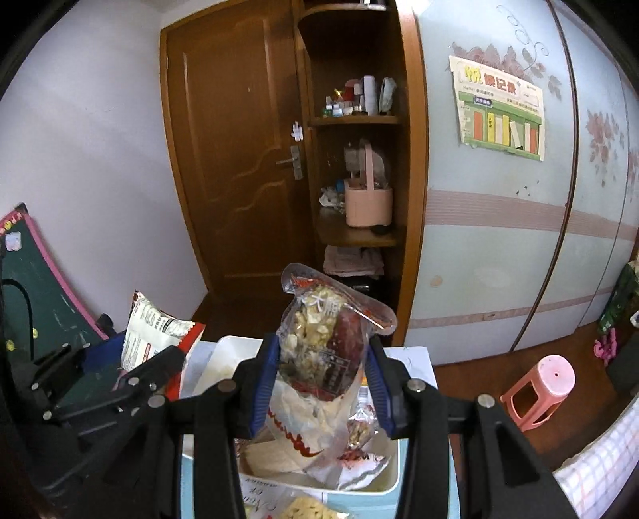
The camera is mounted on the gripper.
Relative to the camera, the pink basket at column 368, row 203 sits at a depth of 85.5 centimetres.
Of the two, the brown door at column 240, row 159 and pixel column 448, row 343, the farther is the brown door at column 240, row 159.
The distance from the camera to pixel column 214, row 103 comes out to 103.5 centimetres.
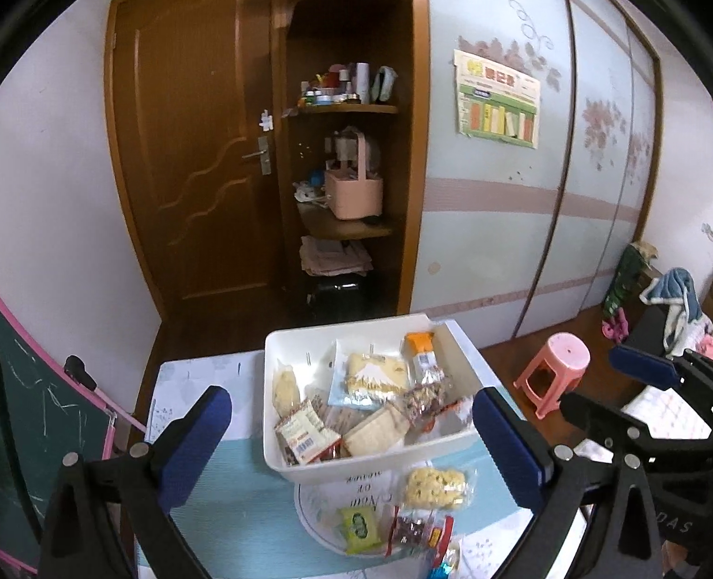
Relative to the camera, the table at column 238, row 482 sits at a depth of 32.4 centimetres.
Of the two, pixel column 201, row 187 and pixel column 337, row 503, the farther is pixel column 201, row 187.
The distance from the camera to pixel column 409, row 249 comes out to 95.3 centimetres.
